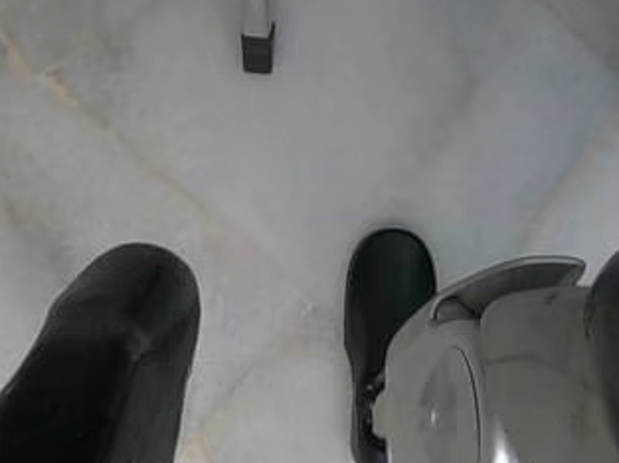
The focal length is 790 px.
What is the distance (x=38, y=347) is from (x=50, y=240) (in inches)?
22.89

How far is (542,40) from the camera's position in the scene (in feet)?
2.049

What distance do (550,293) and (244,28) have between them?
407mm

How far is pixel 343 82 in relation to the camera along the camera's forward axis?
626 mm

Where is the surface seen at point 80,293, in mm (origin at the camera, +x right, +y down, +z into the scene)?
(-26, 7, 89)

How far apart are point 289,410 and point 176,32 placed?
312 mm

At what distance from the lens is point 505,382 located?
0.818 ft

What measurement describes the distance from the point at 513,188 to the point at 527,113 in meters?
0.061

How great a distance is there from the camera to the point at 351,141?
24.66 inches

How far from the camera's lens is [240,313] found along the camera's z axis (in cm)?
63.0

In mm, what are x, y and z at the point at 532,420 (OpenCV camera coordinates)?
(66, 56, 228)

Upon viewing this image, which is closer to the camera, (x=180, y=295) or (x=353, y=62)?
(x=180, y=295)

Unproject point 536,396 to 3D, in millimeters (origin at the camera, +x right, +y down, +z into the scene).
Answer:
(67, 48, 227)

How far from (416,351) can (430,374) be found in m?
0.024

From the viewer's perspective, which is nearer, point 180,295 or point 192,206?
point 180,295

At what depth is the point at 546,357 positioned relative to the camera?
22.8cm

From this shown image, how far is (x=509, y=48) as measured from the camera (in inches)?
24.59

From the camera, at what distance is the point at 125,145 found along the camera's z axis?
629 millimetres

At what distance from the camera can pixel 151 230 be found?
0.631 m

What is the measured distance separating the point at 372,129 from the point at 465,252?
4.83 inches
